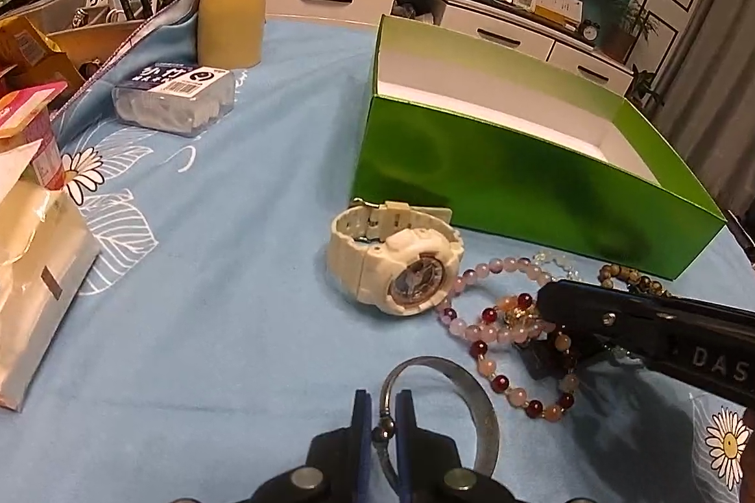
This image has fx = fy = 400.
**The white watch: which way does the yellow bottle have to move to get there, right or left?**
Right

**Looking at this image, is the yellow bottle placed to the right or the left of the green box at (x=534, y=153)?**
Left

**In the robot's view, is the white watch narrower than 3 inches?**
Yep

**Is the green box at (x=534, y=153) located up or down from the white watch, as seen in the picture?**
Up

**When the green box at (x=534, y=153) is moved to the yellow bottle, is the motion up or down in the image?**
Up

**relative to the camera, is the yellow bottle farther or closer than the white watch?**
Farther

